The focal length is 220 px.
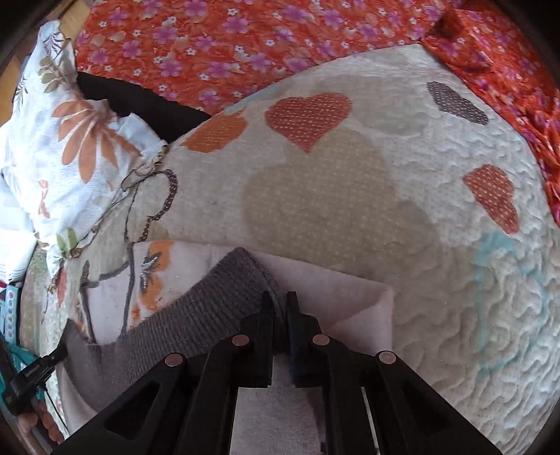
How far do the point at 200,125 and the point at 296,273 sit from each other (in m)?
0.265

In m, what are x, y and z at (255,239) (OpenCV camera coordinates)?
(-0.015, -0.001, 0.148)

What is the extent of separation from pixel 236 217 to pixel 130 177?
210mm

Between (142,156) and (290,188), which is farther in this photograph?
(142,156)

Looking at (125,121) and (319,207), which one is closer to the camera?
(319,207)

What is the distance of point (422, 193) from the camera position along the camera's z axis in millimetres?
119

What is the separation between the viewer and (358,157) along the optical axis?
0.143 m

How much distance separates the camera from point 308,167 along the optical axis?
15.4cm

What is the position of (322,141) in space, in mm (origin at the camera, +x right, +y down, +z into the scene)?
(38, -82, 159)

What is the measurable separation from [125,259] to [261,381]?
0.217 m

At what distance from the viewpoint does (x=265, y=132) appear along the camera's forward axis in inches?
7.47

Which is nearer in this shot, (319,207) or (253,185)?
(319,207)

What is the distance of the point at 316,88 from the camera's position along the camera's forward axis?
19.5 cm

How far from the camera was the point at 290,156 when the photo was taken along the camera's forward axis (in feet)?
0.540

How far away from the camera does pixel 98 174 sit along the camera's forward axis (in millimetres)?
221

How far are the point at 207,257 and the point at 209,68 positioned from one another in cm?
27.7

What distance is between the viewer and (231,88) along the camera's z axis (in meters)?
0.263

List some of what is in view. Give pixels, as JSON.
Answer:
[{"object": "orange flowered cloth", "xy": [245, 46]}]
